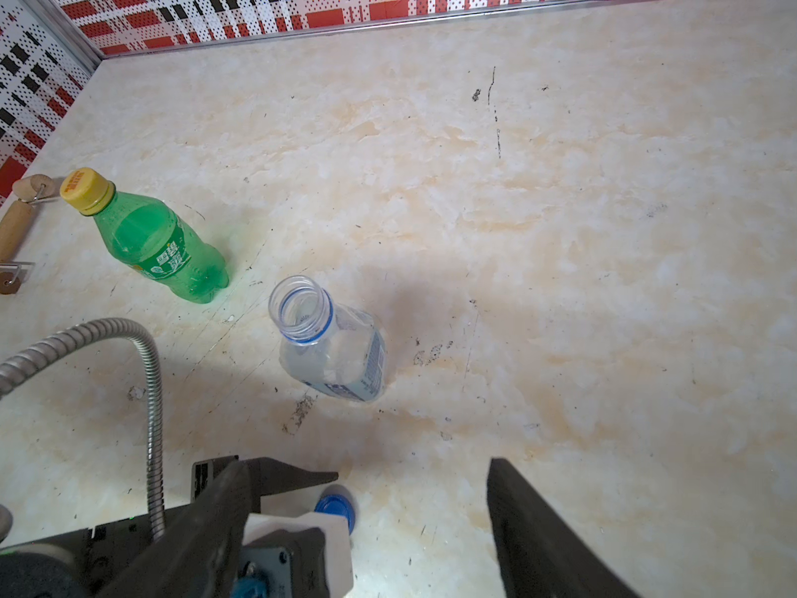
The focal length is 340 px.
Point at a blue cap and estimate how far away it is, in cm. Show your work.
Position in the image: (333, 503)
Endpoints: (321, 498), (355, 520)
Apparent span = √((355 − 321)² + (520 − 498)²) = 40 px
Real span ≈ 3.1 cm
Depth = focal length × real span ÷ apparent span = 340 × 3.1 ÷ 40 = 26.4 cm
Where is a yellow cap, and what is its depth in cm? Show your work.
Position in the image: (84, 190)
Endpoints: (74, 206), (99, 174)
Apparent span = √((99 − 74)² + (206 − 174)²) = 41 px
Real span ≈ 2.9 cm
Depth = focal length × real span ÷ apparent span = 340 × 2.9 ÷ 41 = 24.0 cm
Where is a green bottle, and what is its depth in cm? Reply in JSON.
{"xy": [148, 237], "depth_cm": 29.1}
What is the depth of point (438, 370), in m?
0.303
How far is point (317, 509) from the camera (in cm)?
27.3
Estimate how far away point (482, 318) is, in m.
0.314
